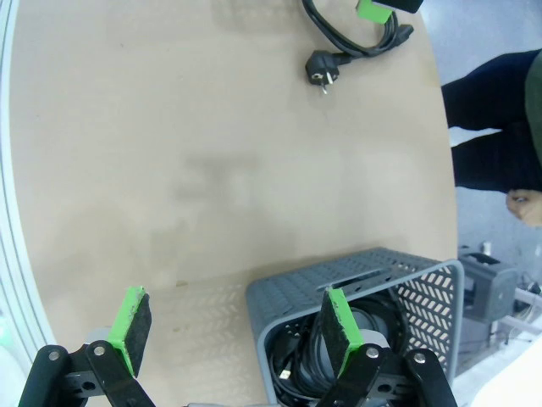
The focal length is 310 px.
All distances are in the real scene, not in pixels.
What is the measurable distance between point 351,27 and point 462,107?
55.5 centimetres

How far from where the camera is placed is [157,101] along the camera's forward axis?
30.8 centimetres

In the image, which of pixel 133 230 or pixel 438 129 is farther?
pixel 438 129

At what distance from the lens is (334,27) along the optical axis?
346 mm

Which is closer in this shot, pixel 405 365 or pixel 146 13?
pixel 405 365

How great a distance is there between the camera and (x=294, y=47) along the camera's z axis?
0.337 metres

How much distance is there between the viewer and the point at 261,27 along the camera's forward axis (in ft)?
1.066

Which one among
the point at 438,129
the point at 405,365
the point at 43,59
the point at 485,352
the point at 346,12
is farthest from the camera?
the point at 485,352

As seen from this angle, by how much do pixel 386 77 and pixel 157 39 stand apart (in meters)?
0.295

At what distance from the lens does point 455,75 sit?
1414 mm

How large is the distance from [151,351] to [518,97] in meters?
0.828

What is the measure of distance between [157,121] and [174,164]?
0.051m

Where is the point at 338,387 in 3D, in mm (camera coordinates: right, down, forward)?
(19, 50, 75)

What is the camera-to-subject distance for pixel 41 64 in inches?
10.48

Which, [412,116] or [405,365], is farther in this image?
[412,116]

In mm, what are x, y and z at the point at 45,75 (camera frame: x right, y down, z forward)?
(-270, -161, 270)

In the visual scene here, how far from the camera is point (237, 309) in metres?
0.351

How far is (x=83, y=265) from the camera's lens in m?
0.305

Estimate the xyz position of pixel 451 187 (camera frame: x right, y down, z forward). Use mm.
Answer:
(274, -35, 411)

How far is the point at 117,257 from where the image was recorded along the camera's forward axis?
0.314m

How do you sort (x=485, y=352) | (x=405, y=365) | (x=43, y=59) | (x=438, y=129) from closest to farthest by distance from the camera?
(x=405, y=365) → (x=43, y=59) → (x=438, y=129) → (x=485, y=352)

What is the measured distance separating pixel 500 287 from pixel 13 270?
1700 mm

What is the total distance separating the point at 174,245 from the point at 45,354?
0.259 meters
